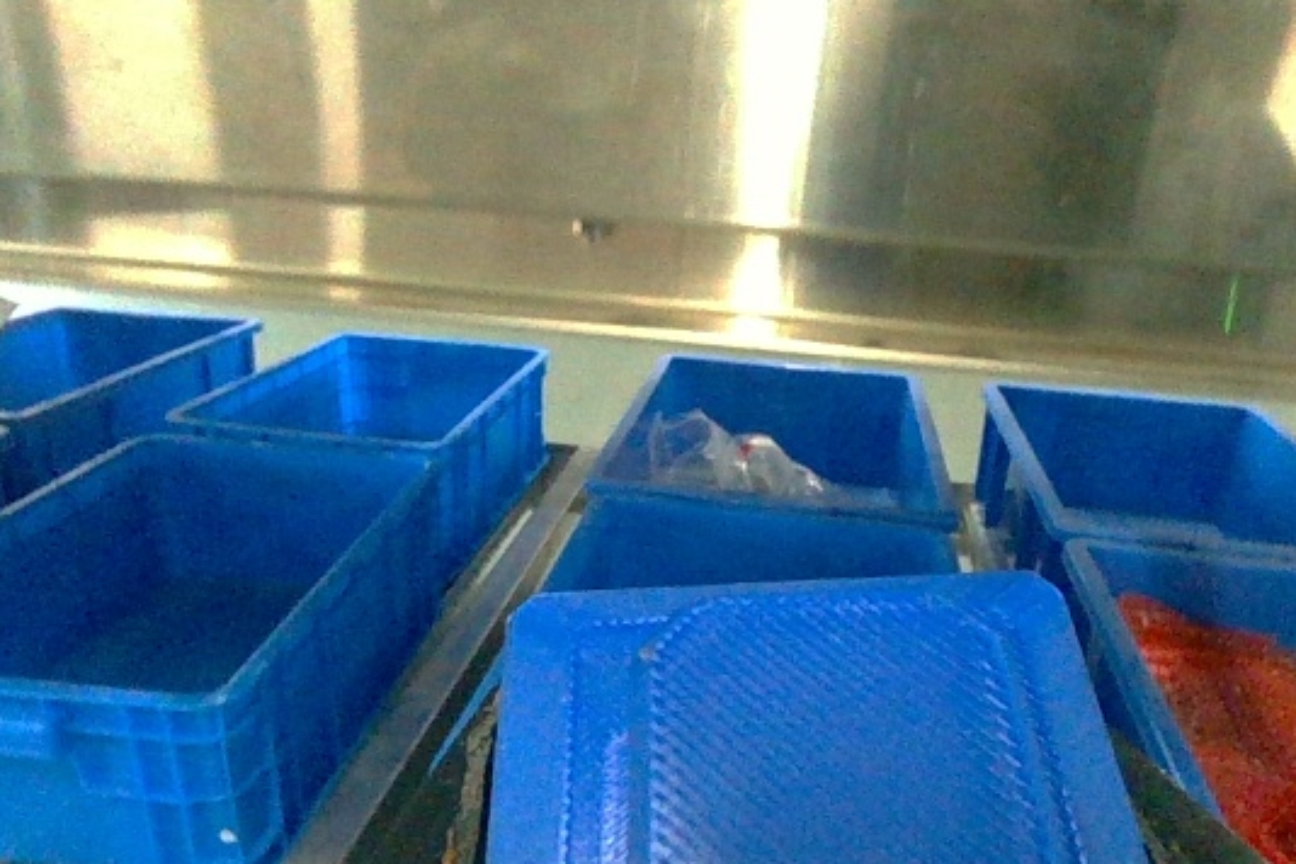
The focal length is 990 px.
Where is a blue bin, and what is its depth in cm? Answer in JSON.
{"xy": [175, 702], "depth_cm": 55.7}
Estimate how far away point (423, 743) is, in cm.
75.9
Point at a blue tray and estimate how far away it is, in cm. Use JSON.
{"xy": [828, 814], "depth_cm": 6.7}
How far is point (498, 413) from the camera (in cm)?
114.7
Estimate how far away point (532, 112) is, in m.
0.243
